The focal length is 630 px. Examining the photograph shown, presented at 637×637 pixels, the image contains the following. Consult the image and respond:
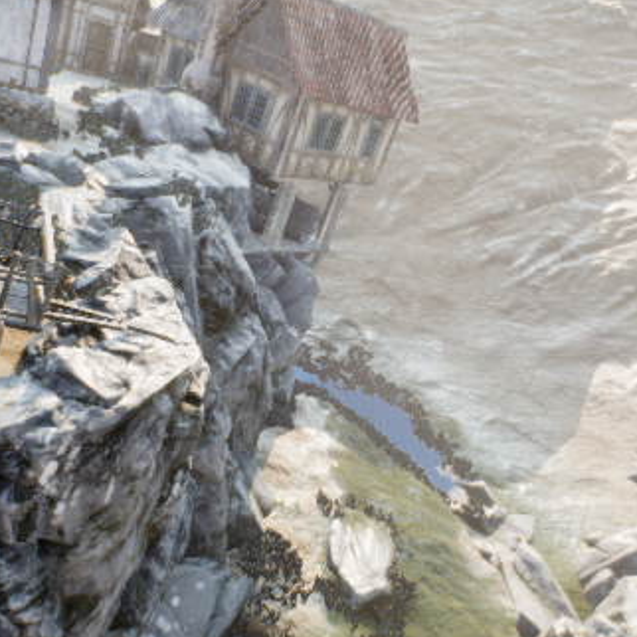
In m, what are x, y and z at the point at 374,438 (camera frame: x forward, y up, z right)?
(27.52, -5.14, 2.37)

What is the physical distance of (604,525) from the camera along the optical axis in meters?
26.5

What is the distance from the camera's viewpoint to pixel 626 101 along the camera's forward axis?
68.9 m

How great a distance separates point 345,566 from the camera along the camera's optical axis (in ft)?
58.3

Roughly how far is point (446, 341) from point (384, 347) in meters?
4.50

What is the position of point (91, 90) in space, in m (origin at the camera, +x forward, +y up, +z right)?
(23.34, 8.61, -8.55)

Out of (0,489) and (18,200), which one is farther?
(18,200)

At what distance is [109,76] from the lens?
28.4m

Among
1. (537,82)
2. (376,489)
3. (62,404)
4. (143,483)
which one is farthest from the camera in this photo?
(537,82)

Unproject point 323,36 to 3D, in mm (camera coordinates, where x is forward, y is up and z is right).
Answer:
(22111, 9929, 132)

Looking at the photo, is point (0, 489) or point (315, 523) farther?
point (315, 523)

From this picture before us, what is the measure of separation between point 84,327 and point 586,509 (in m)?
24.9

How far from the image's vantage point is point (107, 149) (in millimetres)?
18128

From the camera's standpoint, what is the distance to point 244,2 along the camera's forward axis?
81.4 ft

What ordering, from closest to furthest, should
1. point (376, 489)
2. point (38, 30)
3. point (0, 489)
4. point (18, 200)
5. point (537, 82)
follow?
point (0, 489)
point (18, 200)
point (38, 30)
point (376, 489)
point (537, 82)

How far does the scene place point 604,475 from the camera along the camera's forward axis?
96.8 ft

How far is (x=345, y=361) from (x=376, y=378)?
2.11m

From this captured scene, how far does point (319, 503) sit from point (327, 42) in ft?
51.6

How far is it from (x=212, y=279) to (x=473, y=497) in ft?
51.3

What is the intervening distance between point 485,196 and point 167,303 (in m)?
44.1

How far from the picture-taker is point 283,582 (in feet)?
53.4

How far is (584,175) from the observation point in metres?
54.2

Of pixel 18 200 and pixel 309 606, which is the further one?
pixel 309 606
